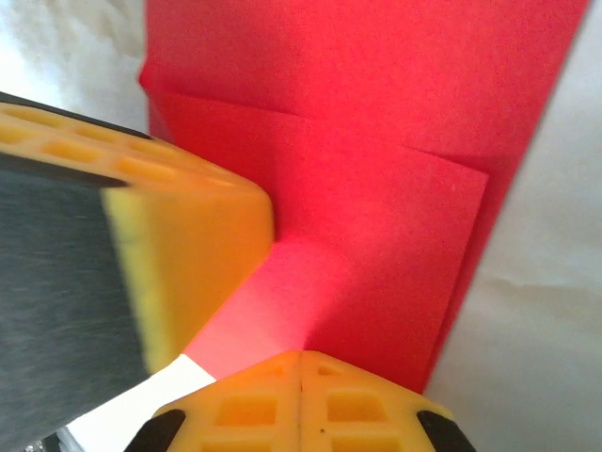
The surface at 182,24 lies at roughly 0.091 meters from the camera.
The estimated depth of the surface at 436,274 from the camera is 0.069 meters.
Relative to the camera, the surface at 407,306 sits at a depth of 0.075 meters.
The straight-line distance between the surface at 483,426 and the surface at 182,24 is 0.113 meters.
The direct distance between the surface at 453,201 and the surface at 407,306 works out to 0.023 meters.
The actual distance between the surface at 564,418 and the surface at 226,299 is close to 0.065 meters.
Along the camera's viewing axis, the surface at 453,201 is 0.064 meters out.
